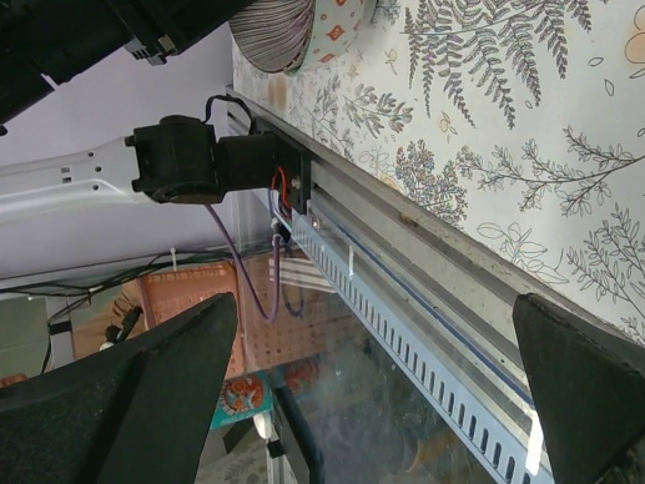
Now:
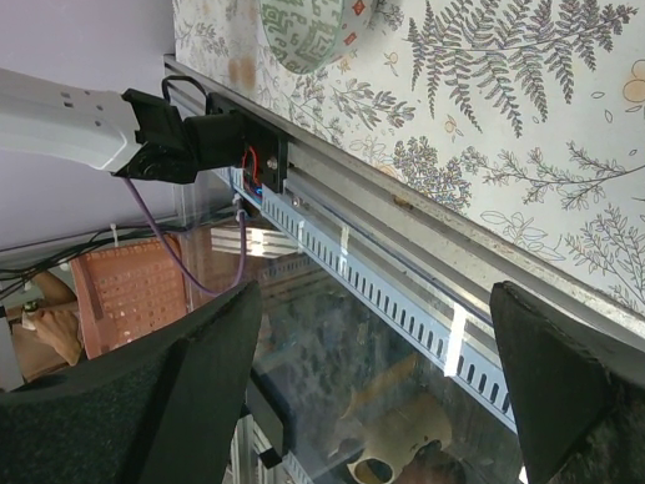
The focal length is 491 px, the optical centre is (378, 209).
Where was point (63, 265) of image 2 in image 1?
[124, 285]
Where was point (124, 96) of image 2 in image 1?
moved
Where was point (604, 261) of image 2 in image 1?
[614, 283]
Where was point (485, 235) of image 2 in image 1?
[483, 253]
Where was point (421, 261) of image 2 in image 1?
[422, 286]
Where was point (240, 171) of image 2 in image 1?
[276, 194]
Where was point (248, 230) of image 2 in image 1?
[284, 255]
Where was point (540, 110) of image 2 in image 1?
[533, 91]
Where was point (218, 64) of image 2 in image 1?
[261, 88]
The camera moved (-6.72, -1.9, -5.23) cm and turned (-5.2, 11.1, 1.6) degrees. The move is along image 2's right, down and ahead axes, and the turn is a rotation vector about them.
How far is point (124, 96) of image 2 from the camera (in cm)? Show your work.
Same point in image 1: it moved, so can't triangulate
Depth by eye: about 46.1 cm
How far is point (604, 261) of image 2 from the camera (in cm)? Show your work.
Same point in image 1: (614, 283)
Lens distortion: small
With the camera's turn undone = (614, 283) rotated by (5.2, -11.1, -1.6) degrees = (505, 229)
Shift in x = 505 - 604 = -99 px
Pixels from centre = 505 - 378 = 127 px
Depth = (focal length * move right - pixels from centre * move ahead) / shift = (491 * (-6.72) - 127 * (-5.23)) / (-99) = (-3299.52 - (-664.21)) / (-99) = -2635.31 / (-99) = 26.6 cm
